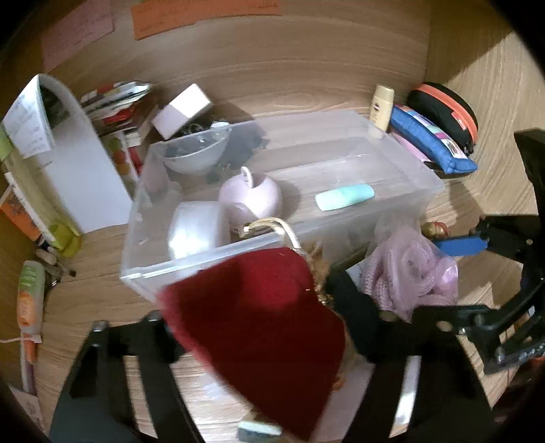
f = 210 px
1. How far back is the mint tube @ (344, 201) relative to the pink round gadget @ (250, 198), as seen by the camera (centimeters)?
3.6
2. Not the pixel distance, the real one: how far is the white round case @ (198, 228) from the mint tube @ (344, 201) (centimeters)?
15.3
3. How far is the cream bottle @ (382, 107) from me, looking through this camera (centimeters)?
28.3
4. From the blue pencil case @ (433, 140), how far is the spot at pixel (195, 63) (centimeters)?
36.4
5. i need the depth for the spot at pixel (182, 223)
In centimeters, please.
12.7
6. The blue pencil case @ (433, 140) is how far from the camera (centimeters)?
23.2
